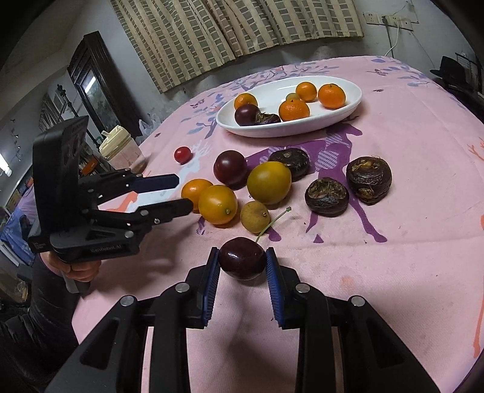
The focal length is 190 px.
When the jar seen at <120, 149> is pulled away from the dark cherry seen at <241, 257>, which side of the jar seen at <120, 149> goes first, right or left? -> left
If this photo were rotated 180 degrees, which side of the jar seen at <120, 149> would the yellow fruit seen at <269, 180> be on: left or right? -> left
